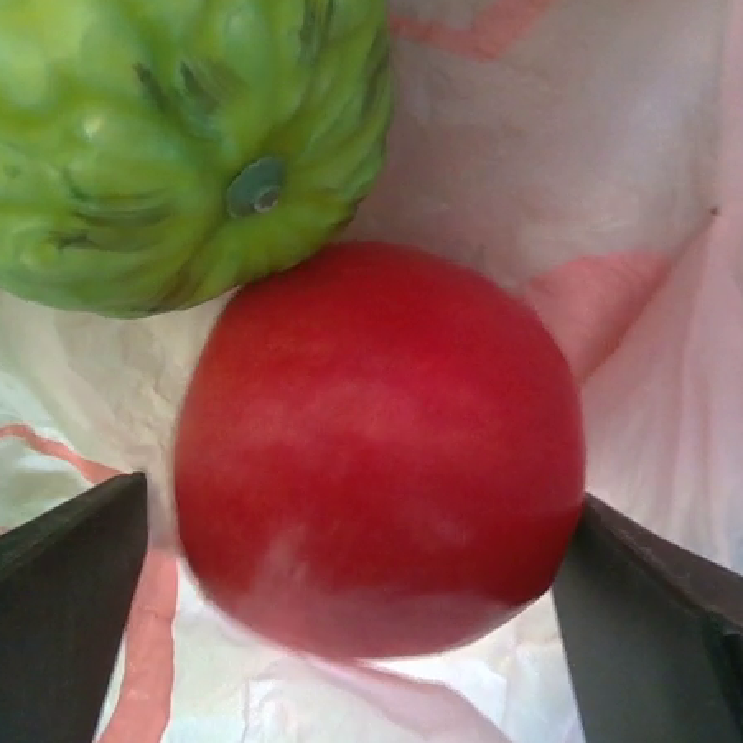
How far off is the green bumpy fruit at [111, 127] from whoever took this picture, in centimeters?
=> 7.9 centimeters
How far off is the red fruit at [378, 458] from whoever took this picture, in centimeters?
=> 10.3 centimeters
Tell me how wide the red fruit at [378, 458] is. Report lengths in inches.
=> 2.8 inches
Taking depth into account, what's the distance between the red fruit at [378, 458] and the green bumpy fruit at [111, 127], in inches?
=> 2.2 inches
